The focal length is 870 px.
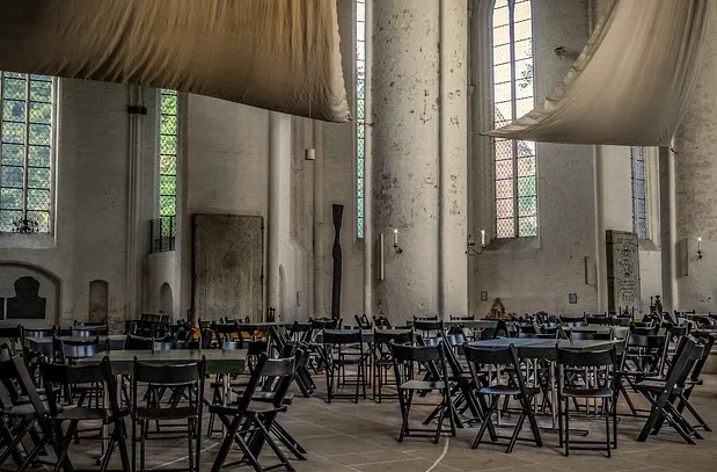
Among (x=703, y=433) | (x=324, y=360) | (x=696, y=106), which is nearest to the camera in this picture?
(x=703, y=433)

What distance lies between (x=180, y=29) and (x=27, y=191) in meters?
15.2

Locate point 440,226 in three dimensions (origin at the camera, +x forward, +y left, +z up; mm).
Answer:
(13852, -1319, 150)

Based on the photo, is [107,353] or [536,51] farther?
[536,51]

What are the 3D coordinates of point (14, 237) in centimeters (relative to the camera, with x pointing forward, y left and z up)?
(2075, 812, -2)

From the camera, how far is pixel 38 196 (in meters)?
21.2

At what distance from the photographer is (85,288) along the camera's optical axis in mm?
21306

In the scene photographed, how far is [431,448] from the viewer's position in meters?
6.35

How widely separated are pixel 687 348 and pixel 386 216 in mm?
8139

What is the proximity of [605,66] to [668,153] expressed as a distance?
370 inches

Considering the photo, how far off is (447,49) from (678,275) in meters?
6.93

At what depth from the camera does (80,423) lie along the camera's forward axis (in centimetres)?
755

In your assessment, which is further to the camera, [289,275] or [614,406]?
[289,275]

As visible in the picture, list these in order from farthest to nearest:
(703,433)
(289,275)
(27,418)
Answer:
1. (289,275)
2. (703,433)
3. (27,418)

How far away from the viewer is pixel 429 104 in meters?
13.7

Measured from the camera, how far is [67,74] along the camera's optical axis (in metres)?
7.34

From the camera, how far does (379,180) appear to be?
14.1 meters

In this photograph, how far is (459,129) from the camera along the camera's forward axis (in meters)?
14.0

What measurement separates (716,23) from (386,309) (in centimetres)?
847

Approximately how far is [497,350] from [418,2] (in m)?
8.91

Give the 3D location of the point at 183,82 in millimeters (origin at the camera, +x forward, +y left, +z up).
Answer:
(7967, 1602, 1403)

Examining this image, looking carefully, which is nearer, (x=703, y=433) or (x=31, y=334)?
(x=703, y=433)

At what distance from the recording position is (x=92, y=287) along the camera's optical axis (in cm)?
2144
